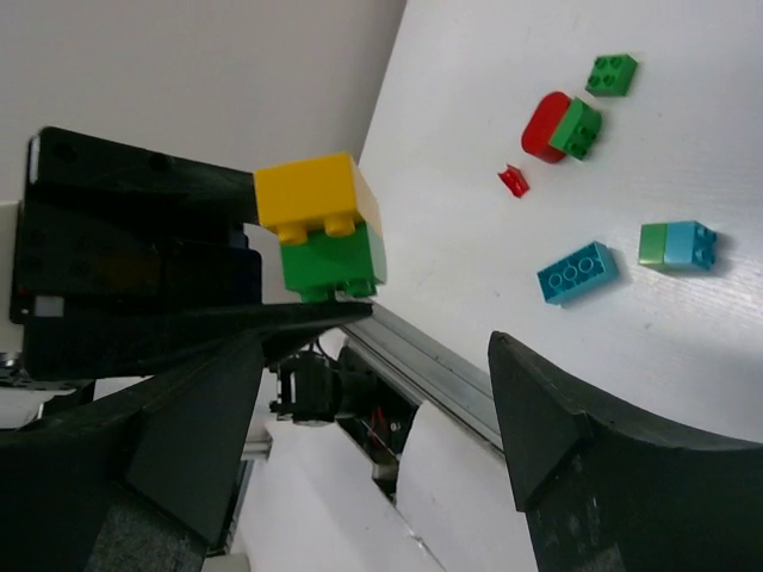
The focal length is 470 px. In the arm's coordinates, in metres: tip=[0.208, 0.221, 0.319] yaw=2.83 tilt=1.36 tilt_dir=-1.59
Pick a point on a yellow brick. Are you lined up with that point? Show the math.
Yellow brick: at (318, 193)
Spot straight below the gripper: (745, 399)
Gap right in the picture: about 0.004 m
Gap up in the picture: about 0.043 m
Picture right, in the arm's axes = (cos(yaw), sin(yaw)) = (cos(2.83), sin(2.83)) = (-0.952, 0.307)
Picture up, in the arm's axes = (-sin(yaw), cos(yaw)) = (-0.307, -0.952)
Move = gap right * picture right + gap up * picture up = 0.004 * (-0.952, 0.307) + 0.043 * (-0.307, -0.952) = (-0.017, -0.040) m
Goal = tip + move = (0.208, 0.221) + (-0.017, -0.040) = (0.191, 0.181) m
Length of the move = sqrt((-0.017)^2 + (-0.040)^2) = 0.043 m
Lined up (within 0.02 m)? 0.043 >= 0.02, so no
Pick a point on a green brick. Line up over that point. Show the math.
Green brick: at (652, 232)
Spot straight below the gripper: (745, 399)
Gap right in the picture: about -0.022 m
Gap up in the picture: about 0.122 m
Picture right, in the arm's axes = (cos(yaw), sin(yaw)) = (cos(2.83), sin(2.83)) = (-0.952, 0.307)
Picture up, in the arm's axes = (-sin(yaw), cos(yaw)) = (-0.307, -0.952)
Move = gap right * picture right + gap up * picture up = -0.022 * (-0.952, 0.307) + 0.122 * (-0.307, -0.952) = (-0.017, -0.123) m
Goal = tip + move = (0.208, 0.221) + (-0.017, -0.123) = (0.191, 0.098) m
Length of the move = sqrt((-0.017)^2 + (-0.123)^2) = 0.124 m
Lined up before moving (within 0.02 m)? 0.124 >= 0.02, so no
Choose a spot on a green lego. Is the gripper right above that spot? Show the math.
Green lego: at (613, 72)
Spot straight below the gripper: (745, 399)
Gap right in the picture: about -0.031 m
Gap up in the picture: about 0.285 m
Picture right, in the arm's axes = (cos(yaw), sin(yaw)) = (cos(2.83), sin(2.83)) = (-0.952, 0.307)
Picture up, in the arm's axes = (-sin(yaw), cos(yaw)) = (-0.307, -0.952)
Move = gap right * picture right + gap up * picture up = -0.031 * (-0.952, 0.307) + 0.285 * (-0.307, -0.952) = (-0.058, -0.281) m
Goal = tip + move = (0.208, 0.221) + (-0.058, -0.281) = (0.150, -0.060) m
Length of the move = sqrt((-0.058)^2 + (-0.281)^2) = 0.287 m
Lined up (within 0.02 m)? 0.287 >= 0.02, so no
